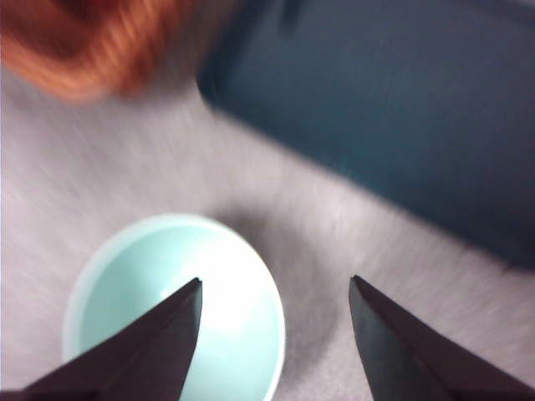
Determine the vertical component, in the gripper camera image, of the brown wicker basket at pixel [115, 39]'s offset from the gripper's pointing line. Use millimeters.
=> up: 79 millimetres
Do you know how far the fingertips are from the teal bowl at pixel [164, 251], in millimeters?
=> 130 millimetres
What side-to-side motion aligns the claw with the brown wicker basket, in millimeters?
=> left: 97 millimetres
Give the along-axis distance from the fingertip plane to the brown wicker basket. Use millimeters.
=> 145 millimetres
